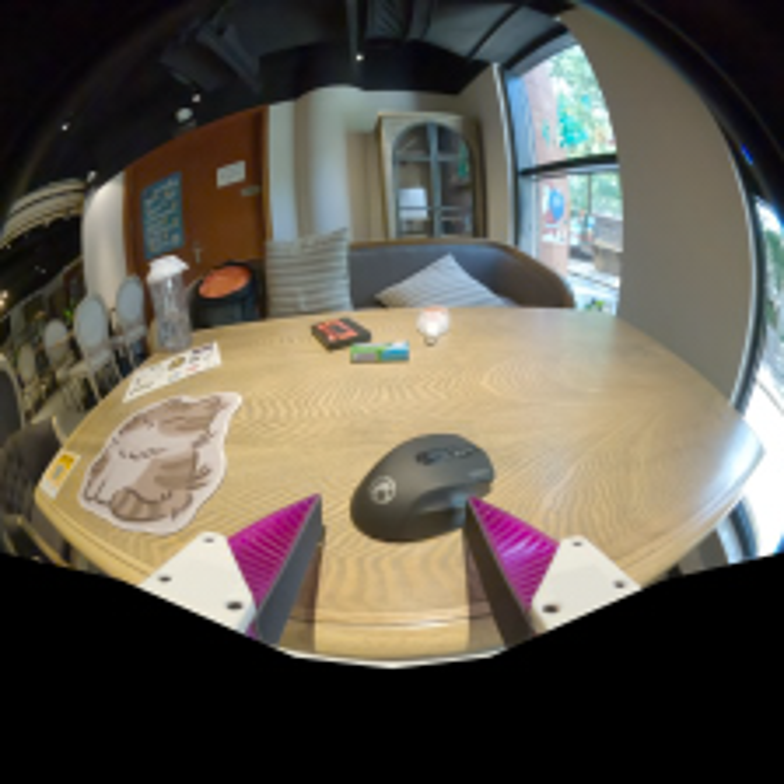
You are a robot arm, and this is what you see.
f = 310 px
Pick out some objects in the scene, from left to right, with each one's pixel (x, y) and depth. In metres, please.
1. cat-shaped mat: [159, 467]; 0.252 m
2. clear plastic bottle: [166, 274]; 0.476 m
3. striped pillow: [309, 274]; 1.370 m
4. black red box: [334, 334]; 0.514 m
5. green blue small box: [362, 351]; 0.444 m
6. brown leather sofa: [376, 267]; 1.457 m
7. black computer mouse: [421, 491]; 0.189 m
8. glass door cabinet: [432, 176]; 2.021 m
9. white light bulb: [432, 323]; 0.524 m
10. striped pillow: [446, 281]; 1.335 m

